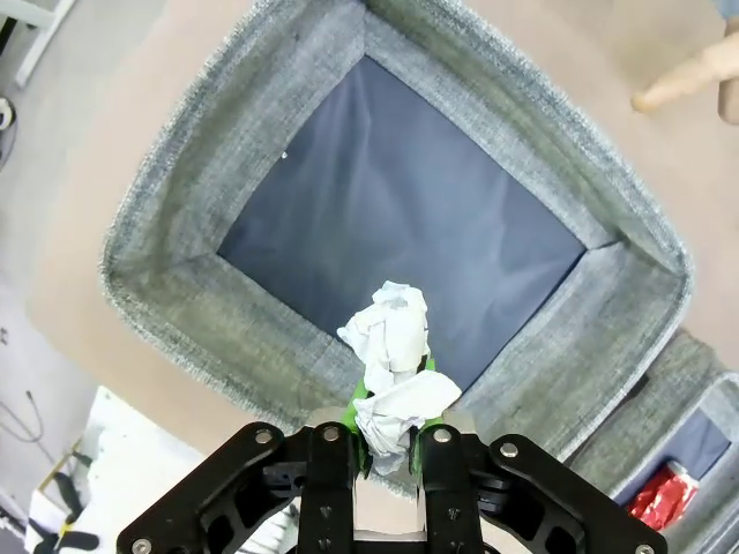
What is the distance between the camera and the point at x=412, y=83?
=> Roughly 9.5 inches from the viewpoint.
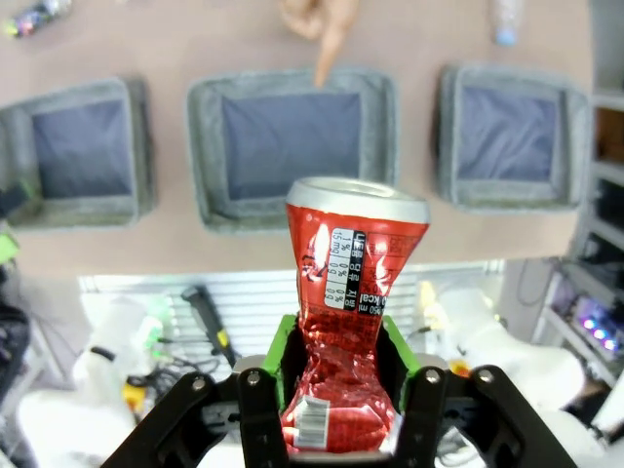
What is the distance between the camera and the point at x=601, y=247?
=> Roughly 57.1 inches from the viewpoint.
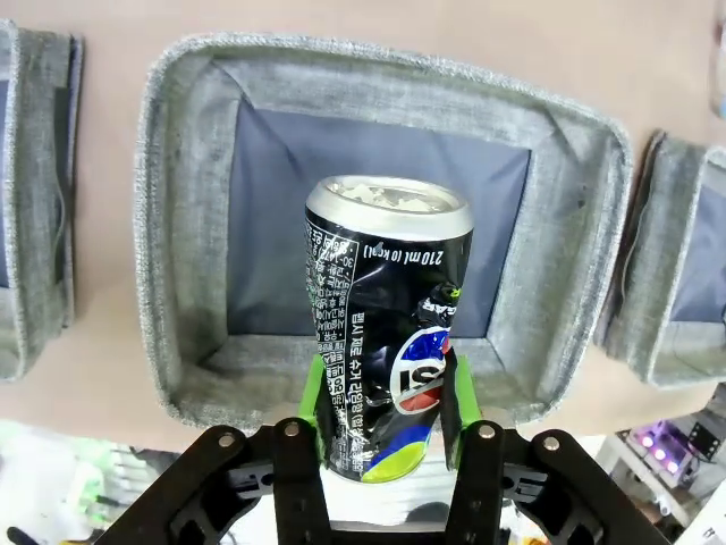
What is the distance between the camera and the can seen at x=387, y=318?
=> Roughly 4.5 inches from the viewpoint.
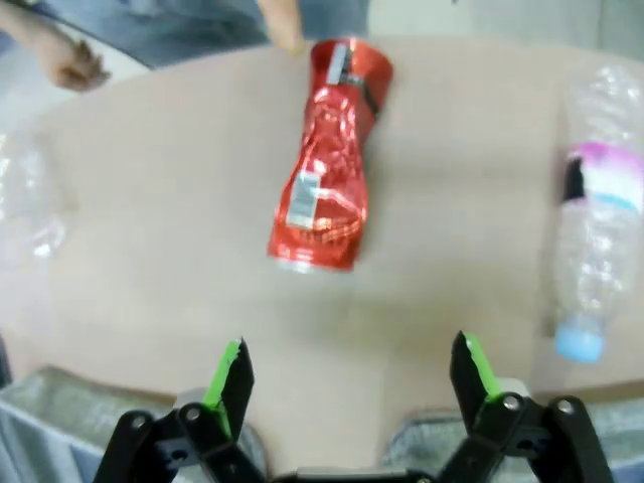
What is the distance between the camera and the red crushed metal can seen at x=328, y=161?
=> Roughly 7.1 inches from the viewpoint.
